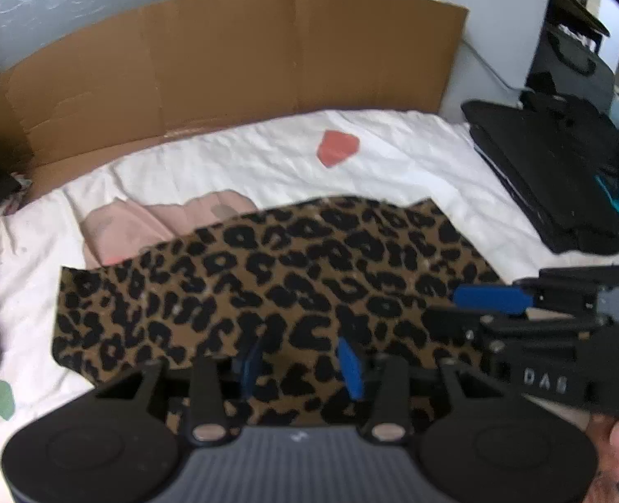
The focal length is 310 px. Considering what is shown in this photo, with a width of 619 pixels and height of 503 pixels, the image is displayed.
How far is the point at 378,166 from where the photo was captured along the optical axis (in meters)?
0.295

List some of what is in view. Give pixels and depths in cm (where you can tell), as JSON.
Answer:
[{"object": "white bedcover", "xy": [384, 166], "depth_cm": 29.5}, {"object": "cardboard sheet", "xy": [228, 63]}, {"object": "pink garment", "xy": [137, 227], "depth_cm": 25.1}, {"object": "black case", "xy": [550, 178]}]

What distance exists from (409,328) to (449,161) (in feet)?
0.756

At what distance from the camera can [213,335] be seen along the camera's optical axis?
184mm

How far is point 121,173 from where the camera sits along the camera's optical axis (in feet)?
0.995

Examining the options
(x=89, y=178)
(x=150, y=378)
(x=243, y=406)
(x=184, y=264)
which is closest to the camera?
(x=150, y=378)

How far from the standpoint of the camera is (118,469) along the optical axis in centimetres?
3.7

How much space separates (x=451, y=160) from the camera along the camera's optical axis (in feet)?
1.068

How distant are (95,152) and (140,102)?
0.320 ft

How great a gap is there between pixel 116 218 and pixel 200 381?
0.251m

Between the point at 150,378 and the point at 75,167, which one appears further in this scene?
the point at 75,167

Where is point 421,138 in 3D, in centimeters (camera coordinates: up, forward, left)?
(14.9, 35.5, -14.5)

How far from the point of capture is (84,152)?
1.137ft

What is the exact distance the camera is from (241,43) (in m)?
0.322

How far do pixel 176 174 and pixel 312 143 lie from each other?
0.151 m

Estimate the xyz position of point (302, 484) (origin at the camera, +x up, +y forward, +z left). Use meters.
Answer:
(-0.040, 0.040, 0.001)

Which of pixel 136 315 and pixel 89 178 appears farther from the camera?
pixel 89 178

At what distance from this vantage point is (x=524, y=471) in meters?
0.035
